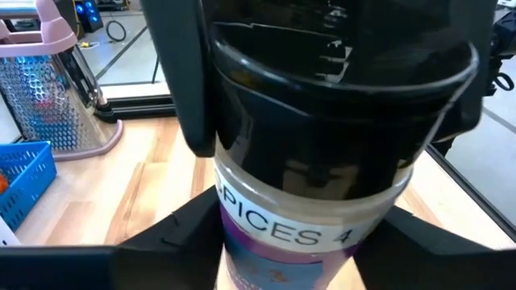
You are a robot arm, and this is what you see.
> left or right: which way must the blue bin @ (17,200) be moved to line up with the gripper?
right
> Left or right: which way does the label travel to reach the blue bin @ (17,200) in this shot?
left
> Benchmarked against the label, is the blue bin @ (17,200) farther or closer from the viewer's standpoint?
farther
